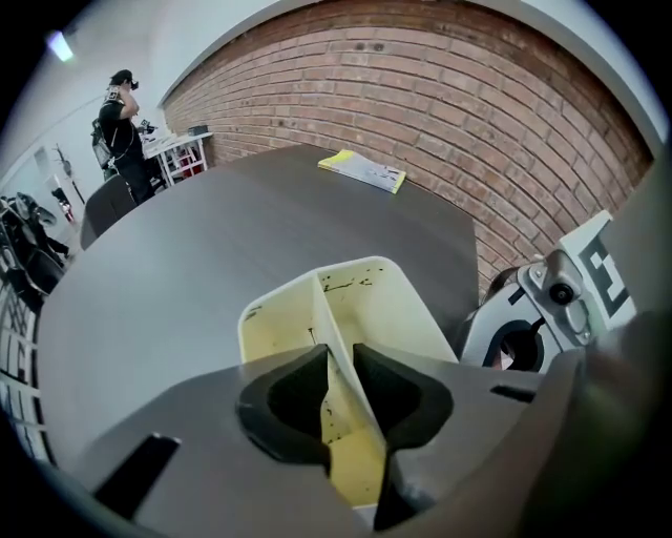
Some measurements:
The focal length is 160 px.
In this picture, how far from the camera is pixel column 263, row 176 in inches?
15.3
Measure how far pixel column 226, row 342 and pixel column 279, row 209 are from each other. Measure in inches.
10.0
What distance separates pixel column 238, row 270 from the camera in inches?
8.1
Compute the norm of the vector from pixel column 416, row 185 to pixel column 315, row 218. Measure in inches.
17.6
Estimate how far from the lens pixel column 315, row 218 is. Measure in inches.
11.8
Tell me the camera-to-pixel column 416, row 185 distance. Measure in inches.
20.4
